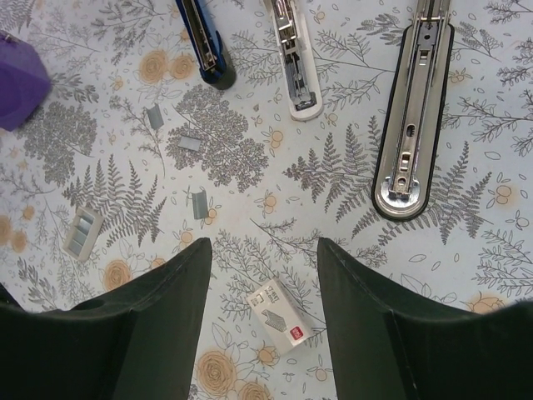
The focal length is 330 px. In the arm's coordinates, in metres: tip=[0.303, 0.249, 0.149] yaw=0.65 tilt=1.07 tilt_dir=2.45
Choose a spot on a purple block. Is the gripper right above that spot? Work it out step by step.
Purple block: at (25, 81)
Spot straight below the gripper: (326, 250)
Offset right in the picture ≈ -0.362 m
Offset up in the picture ≈ 0.208 m
Picture right, in the arm's axes = (cos(yaw), sin(yaw)) = (cos(0.65), sin(0.65)) = (0.796, 0.605)
Picture up, in the arm's axes = (-sin(yaw), cos(yaw)) = (-0.605, 0.796)
Move = offset right × picture right + offset up × picture up = -0.362 × (0.796, 0.605) + 0.208 × (-0.605, 0.796) = (-0.414, -0.053) m
New position = tip + move = (0.303, 0.249) + (-0.414, -0.053) = (-0.111, 0.196) m
Distance to move = √((-0.414)² + (-0.053)²) = 0.417 m
Lined up (within 0.02 m)? 0.417 ≥ 0.02, so no
